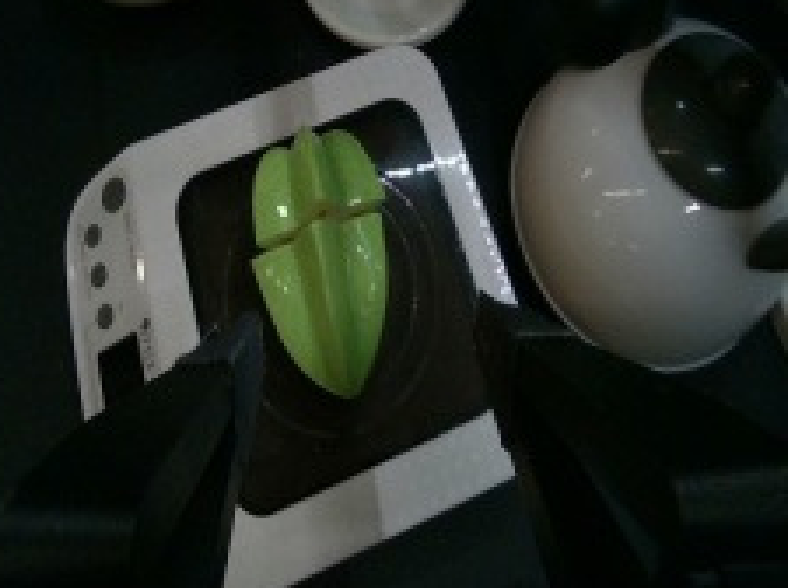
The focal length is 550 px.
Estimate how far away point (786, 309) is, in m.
0.247
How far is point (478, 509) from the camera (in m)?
0.232
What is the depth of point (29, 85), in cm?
29.5
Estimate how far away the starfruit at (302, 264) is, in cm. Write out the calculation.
Actual size ≈ 5.0 cm
Edge pixels: (253, 264), (386, 264)
Size in pixels = 386 − 253 = 133 px
Distance from the camera = focal length × actual size / size in pixels = 550 × 5.0 / 133 = 20.7 cm
